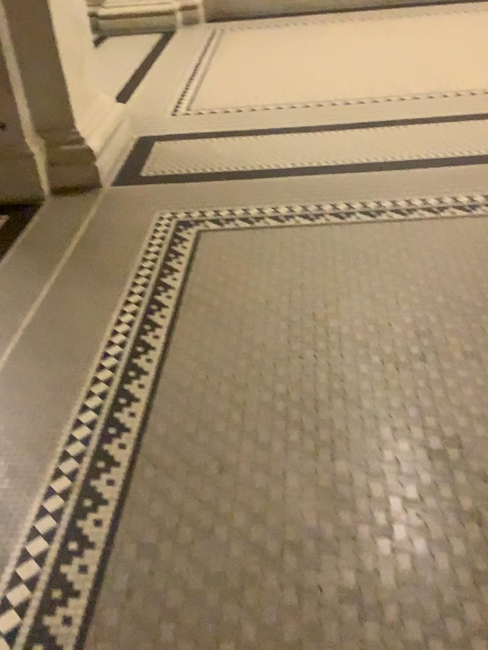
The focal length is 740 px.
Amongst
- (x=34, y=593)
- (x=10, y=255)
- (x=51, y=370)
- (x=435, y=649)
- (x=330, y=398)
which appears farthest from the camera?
(x=10, y=255)

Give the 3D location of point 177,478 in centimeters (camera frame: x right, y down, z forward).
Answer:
(-16, 37, 182)

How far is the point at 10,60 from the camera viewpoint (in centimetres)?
318

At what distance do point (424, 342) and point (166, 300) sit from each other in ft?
2.86

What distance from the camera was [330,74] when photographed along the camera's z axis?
4649 mm

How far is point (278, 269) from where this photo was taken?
263 centimetres

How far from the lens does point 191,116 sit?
4.23 meters

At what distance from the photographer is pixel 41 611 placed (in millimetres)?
1548

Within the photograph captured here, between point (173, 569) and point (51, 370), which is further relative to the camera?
point (51, 370)

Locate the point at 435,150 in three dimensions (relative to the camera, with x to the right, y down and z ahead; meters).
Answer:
(0.92, -0.83, 3.47)

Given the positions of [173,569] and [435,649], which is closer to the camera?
[435,649]

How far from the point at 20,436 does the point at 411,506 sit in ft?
3.38

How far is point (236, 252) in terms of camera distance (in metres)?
2.76

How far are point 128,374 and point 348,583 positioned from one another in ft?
3.09

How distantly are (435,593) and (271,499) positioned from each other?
42cm

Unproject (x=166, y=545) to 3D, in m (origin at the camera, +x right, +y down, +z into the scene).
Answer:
(-0.17, 0.48, 1.65)

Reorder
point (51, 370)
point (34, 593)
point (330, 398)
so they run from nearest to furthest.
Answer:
point (34, 593)
point (330, 398)
point (51, 370)

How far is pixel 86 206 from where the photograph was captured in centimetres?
326

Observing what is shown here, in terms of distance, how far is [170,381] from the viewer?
2139 millimetres

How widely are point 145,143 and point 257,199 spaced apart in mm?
1035

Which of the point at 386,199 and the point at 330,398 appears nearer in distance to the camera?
the point at 330,398

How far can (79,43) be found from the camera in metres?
3.57

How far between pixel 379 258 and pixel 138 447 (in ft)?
3.85
